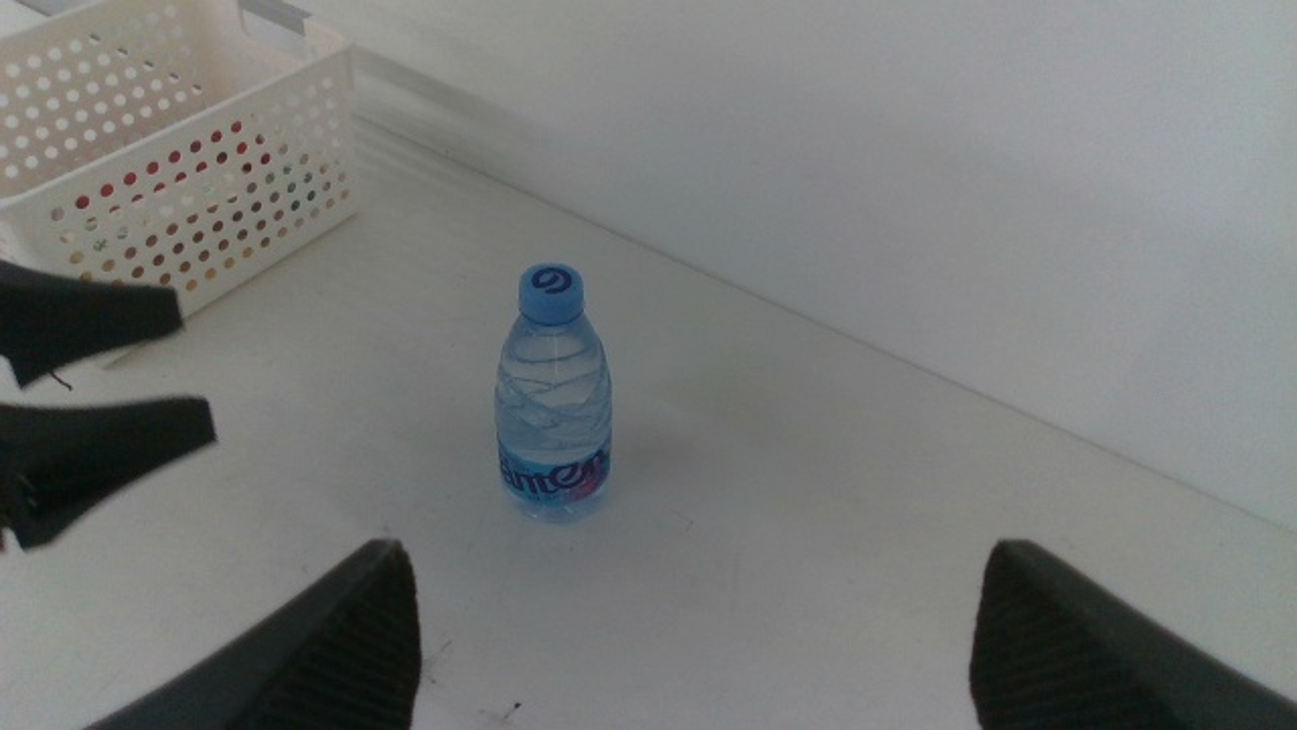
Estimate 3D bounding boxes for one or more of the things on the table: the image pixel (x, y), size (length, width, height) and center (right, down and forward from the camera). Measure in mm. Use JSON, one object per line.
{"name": "clear plastic water bottle", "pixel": [552, 390], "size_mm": [60, 40, 164], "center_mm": [-50, 28, 491]}

